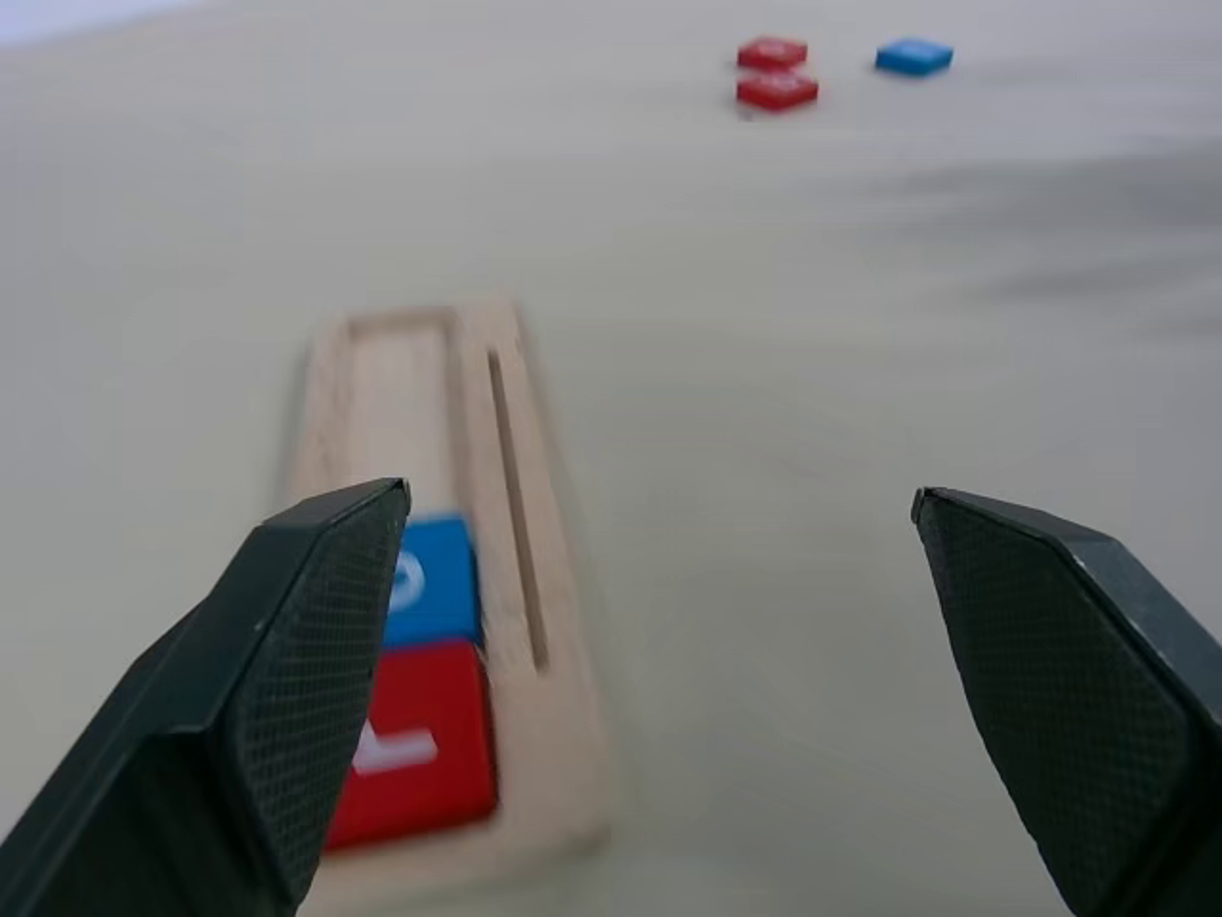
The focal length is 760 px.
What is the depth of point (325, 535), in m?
0.074
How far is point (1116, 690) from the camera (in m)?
0.065
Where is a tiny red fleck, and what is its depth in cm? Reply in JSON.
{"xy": [766, 52], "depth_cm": 41.4}
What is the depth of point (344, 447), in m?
0.196
